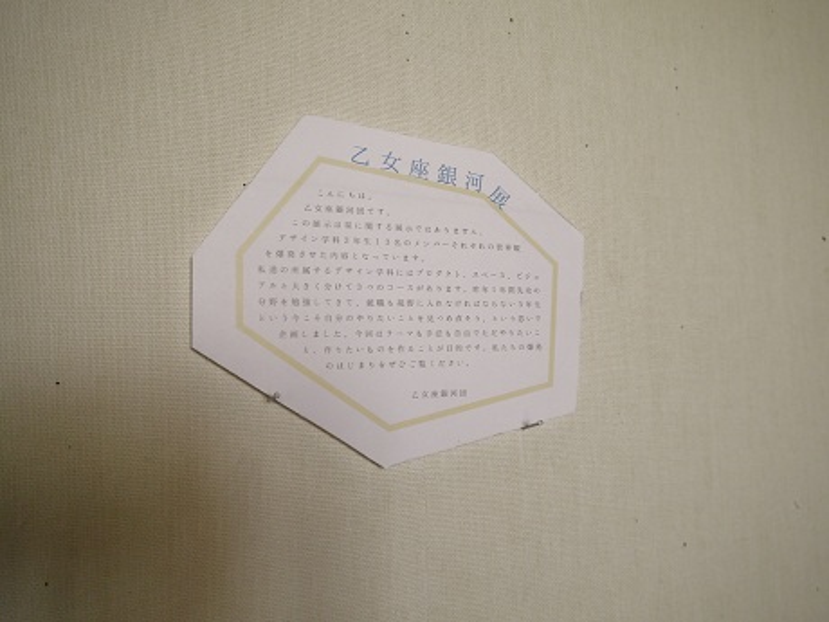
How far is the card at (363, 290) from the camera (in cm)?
42.7
